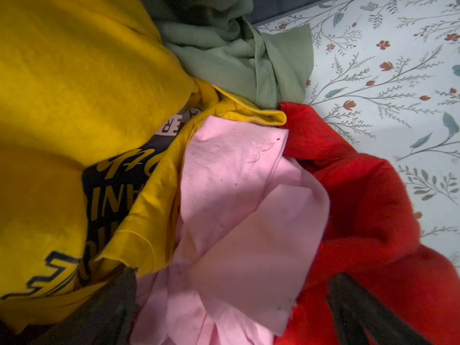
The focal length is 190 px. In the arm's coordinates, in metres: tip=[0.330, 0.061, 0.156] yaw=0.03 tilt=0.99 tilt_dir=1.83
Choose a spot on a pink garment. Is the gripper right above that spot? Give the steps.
Pink garment: pixel (251, 283)
Going straight down, the gripper lands at: (242, 278)
Offset right in the picture ≈ 0.005 m
Offset up in the picture ≈ -0.002 m
Picture right, in the arm's axes = (cos(yaw), sin(yaw)) = (cos(0.03), sin(0.03)) = (1.000, 0.030)
Picture up, in the arm's axes = (-sin(yaw), cos(yaw)) = (-0.030, 1.000)
Move = offset right × picture right + offset up × picture up = 0.005 × (1.000, 0.030) + (-0.002) × (-0.030, 1.000) = (0.005, -0.002) m
Target = tip + move = (0.330, 0.061) + (0.005, -0.002) = (0.335, 0.059) m
Length of the move = √(0.005² + (-0.002)²) = 0.005 m
Lined up (within 0.02 m)? 0.005 < 0.02, so yes
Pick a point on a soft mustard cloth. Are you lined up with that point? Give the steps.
Soft mustard cloth: pixel (77, 84)
Going straight down, the gripper lands at: (242, 278)
Offset right in the picture ≈ -0.056 m
Offset up in the picture ≈ 0.077 m
Picture right, in the arm's axes = (cos(yaw), sin(yaw)) = (cos(0.03), sin(0.03)) = (1.000, 0.030)
Picture up, in the arm's axes = (-sin(yaw), cos(yaw)) = (-0.030, 1.000)
Move = offset right × picture right + offset up × picture up = -0.056 × (1.000, 0.030) + 0.077 × (-0.030, 1.000) = (-0.058, 0.075) m
Target = tip + move = (0.330, 0.061) + (-0.058, 0.075) = (0.272, 0.136) m
Length of the move = √((-0.058)² + 0.075²) = 0.095 m
Lined up (within 0.02 m)? 0.095 ≥ 0.02, so no
